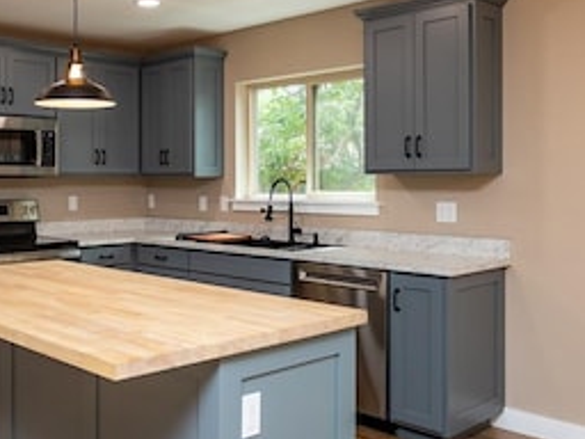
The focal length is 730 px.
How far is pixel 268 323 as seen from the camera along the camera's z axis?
2.09 m

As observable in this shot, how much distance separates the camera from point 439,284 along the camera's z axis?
3.68 metres

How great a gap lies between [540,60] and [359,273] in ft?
4.59

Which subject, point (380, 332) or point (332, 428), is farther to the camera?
point (380, 332)

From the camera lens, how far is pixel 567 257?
3934mm

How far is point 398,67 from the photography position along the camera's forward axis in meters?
4.13

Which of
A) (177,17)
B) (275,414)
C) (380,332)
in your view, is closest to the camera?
(275,414)

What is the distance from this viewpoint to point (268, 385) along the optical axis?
2.08m

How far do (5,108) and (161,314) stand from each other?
3.20 metres

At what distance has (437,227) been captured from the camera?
4.39m

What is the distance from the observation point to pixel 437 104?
13.2 ft

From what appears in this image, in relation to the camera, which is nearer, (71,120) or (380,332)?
(380,332)

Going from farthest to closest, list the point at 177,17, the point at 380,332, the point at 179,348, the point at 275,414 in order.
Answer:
the point at 177,17
the point at 380,332
the point at 275,414
the point at 179,348

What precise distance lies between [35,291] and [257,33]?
10.6 ft

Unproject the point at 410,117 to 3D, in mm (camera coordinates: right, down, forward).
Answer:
(605, -550, 4109)

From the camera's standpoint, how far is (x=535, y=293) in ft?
13.3

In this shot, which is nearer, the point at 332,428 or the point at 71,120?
the point at 332,428

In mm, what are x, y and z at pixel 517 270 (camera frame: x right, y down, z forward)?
(1130, 261, 4094)

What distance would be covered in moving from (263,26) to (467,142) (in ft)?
6.37

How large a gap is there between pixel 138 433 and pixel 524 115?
2747 mm

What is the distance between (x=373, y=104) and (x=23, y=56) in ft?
7.95

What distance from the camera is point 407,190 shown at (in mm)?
4502

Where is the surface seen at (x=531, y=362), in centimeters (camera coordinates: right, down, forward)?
(118, 72, 407)
